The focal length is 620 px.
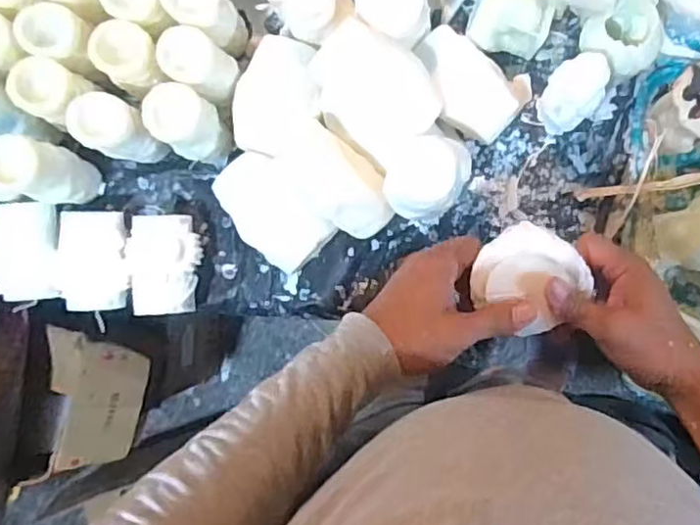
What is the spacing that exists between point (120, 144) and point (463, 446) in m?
0.455

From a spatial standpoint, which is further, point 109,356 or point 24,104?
point 109,356

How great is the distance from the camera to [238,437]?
1.310ft

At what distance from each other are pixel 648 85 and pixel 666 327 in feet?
1.028

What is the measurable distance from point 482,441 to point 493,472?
0.092 ft

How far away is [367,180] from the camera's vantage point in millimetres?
606

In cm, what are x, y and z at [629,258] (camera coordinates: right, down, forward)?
(20.7, -0.3, 42.6)

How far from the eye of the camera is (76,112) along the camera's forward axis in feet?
2.009

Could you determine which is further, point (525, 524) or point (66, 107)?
point (66, 107)

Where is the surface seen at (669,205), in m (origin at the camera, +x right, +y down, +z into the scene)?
(0.338, -0.060, 0.600)

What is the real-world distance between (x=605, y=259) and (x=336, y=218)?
0.274 m

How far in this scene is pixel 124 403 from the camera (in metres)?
1.002

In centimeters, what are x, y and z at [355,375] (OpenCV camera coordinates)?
(0.7, 7.4, 42.1)

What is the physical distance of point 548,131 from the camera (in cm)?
62.8

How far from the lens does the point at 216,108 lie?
0.639 meters

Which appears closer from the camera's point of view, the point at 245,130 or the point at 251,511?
the point at 251,511

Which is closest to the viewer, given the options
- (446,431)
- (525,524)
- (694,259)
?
(525,524)

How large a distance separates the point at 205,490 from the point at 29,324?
666 millimetres

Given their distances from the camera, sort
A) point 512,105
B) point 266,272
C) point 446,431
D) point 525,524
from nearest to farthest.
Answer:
point 525,524, point 446,431, point 512,105, point 266,272

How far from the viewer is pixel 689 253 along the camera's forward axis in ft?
1.752

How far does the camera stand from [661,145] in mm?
568

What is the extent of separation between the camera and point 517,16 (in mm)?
589

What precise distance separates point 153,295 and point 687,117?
0.540m
